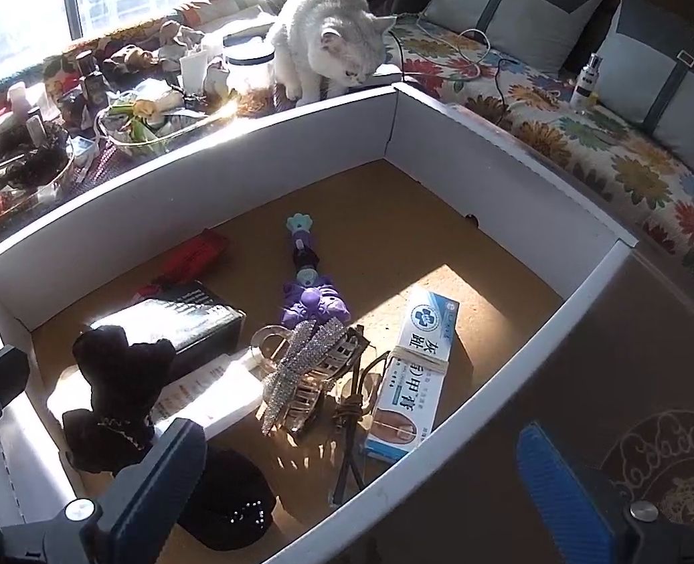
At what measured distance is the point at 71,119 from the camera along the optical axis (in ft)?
2.145

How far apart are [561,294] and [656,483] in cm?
20.9

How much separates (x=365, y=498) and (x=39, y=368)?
0.301 meters

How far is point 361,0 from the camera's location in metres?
0.540

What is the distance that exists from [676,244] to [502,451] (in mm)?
669

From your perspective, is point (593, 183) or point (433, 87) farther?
point (433, 87)

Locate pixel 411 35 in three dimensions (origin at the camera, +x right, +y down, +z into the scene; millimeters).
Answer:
(197, -779, 1120)

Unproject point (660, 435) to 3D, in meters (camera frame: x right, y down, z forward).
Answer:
(0.292, 0.138, 0.281)

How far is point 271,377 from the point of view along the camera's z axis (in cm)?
26.2

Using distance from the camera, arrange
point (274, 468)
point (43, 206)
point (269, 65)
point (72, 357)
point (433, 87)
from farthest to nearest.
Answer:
1. point (433, 87)
2. point (269, 65)
3. point (43, 206)
4. point (72, 357)
5. point (274, 468)

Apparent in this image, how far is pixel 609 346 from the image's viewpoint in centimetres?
34.3

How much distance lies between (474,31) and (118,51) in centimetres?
108.4

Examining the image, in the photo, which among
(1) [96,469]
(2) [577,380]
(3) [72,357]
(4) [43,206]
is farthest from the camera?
(4) [43,206]

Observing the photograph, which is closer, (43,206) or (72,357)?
(72,357)

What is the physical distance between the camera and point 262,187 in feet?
1.323

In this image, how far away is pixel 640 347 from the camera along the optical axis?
1.130ft

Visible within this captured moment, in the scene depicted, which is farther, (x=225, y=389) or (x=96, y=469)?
(x=225, y=389)

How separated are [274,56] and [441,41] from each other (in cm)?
70.7

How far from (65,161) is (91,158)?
0.078 metres

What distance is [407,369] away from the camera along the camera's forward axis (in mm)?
282

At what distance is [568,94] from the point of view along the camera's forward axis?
95.6 cm

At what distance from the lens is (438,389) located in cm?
27.6

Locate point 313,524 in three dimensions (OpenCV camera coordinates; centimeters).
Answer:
(-2.3, 15.5, 23.2)
